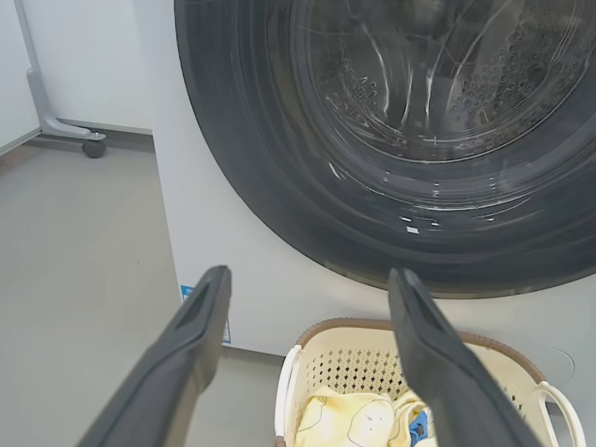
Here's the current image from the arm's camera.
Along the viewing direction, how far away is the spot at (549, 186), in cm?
Approximately 36.3 cm.
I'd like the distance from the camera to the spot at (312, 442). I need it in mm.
Approximately 450 mm.
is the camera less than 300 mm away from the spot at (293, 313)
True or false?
False.
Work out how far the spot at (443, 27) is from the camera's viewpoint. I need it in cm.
Approximately 36.8 cm.
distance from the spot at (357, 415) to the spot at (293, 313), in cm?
Approximately 14.5 cm.
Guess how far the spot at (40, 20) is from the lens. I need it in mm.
Approximately 990 mm.
